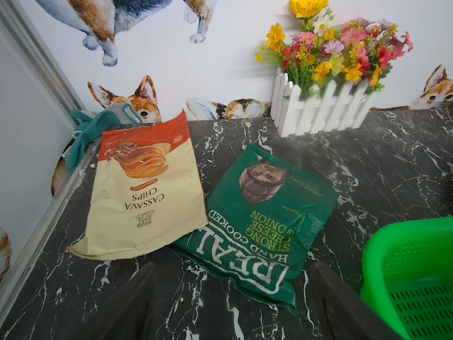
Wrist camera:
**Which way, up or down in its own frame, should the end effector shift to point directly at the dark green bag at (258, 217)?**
Down.

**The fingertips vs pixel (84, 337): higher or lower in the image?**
Higher.

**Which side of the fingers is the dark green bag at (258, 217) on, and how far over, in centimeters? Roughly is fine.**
3 cm right.

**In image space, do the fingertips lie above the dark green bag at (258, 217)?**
No.

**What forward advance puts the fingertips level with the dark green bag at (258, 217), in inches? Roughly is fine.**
6 in.

